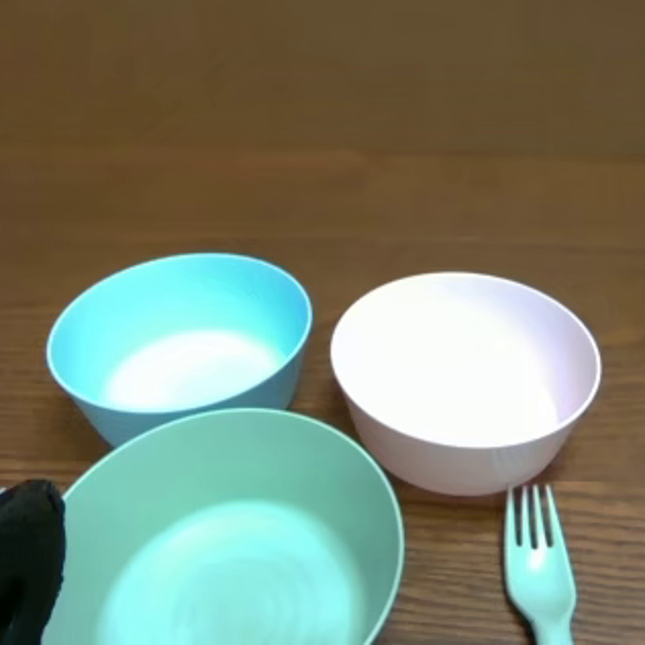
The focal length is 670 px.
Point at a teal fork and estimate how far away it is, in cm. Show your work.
Location: (539, 572)
Opposite edges: (505, 565), (570, 565)
Size in the image = 570 - 505 = 65 px
Physical size ≈ 2.4 cm
Depth = focal length * physical size / size in the image = 670 * 2.4 / 65 = 24.7 cm
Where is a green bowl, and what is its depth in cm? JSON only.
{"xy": [235, 533], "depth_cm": 26.3}
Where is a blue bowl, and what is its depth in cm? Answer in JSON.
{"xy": [176, 341], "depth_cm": 36.0}
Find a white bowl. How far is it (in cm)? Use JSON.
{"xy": [466, 358], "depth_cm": 34.5}
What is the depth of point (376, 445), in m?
0.277
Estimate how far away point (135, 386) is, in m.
0.337
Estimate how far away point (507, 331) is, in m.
0.339
